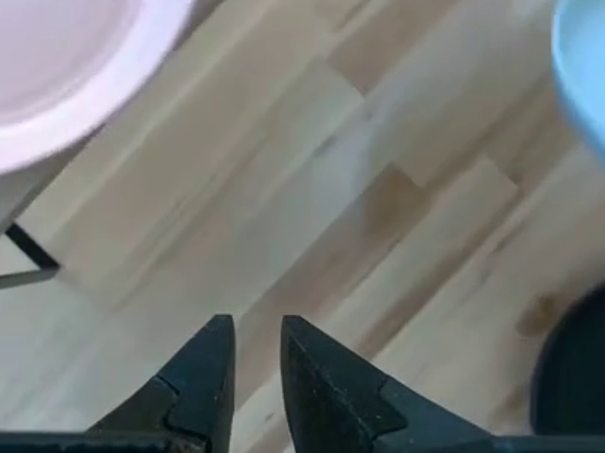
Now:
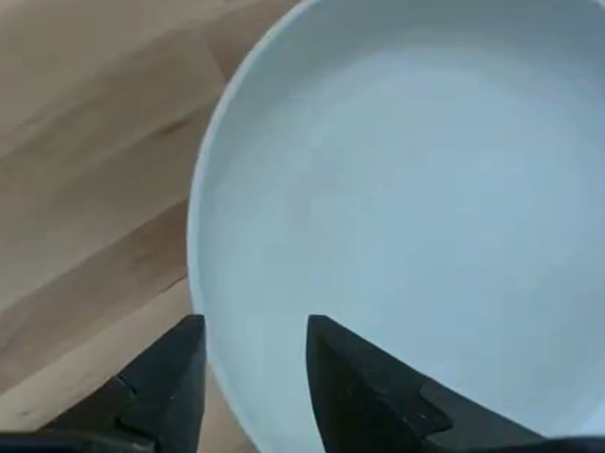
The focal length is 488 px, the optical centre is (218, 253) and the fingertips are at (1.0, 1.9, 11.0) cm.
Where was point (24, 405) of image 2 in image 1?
[268, 410]
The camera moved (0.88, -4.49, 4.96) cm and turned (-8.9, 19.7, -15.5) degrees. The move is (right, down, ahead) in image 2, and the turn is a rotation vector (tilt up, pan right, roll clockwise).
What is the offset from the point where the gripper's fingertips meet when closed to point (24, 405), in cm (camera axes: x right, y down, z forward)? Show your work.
Same point in image 1: (268, 410)
Lens distortion: small
Without the rotation = (268, 410) rotated by (8.9, -19.7, 15.5) degrees = (66, 319)
Disparity in y = 319 - 405 = -86 px
Pixels from centre = 319 - 253 = 66 px
Depth = (focal length · move down - pixels from centre · move ahead) / disparity = (488 · (-4.49) - 66 · 4.96) / (-86) = (-2191.12 - 327.36) / (-86) = -2518.48 / (-86) = 29.3 cm
Right of the camera ≈ -11.7 cm
Down from the camera ≈ 9.3 cm
From the fingertips = (right, down, depth) - fingertips = (-11.7, 9.3, 29.3) - (1.0, 1.9, 11.0) = (-12.7, 7.4, 18.3) cm
If I closed now, would that point be between the fingertips? no
